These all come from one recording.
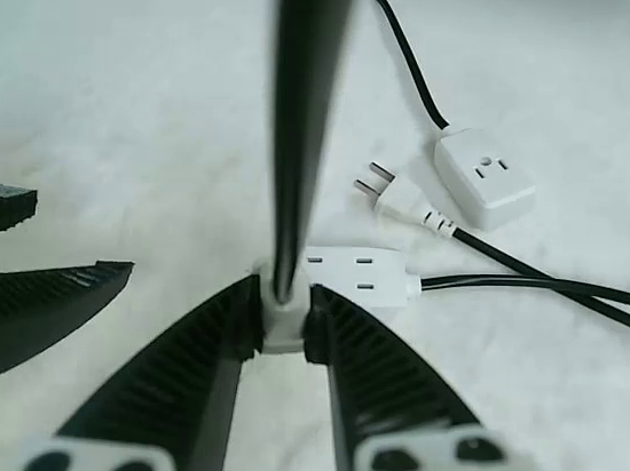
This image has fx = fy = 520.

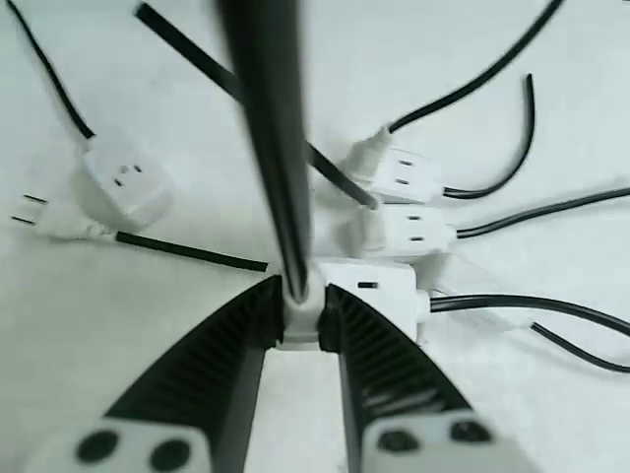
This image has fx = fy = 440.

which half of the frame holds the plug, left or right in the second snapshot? left
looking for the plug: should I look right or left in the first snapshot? right
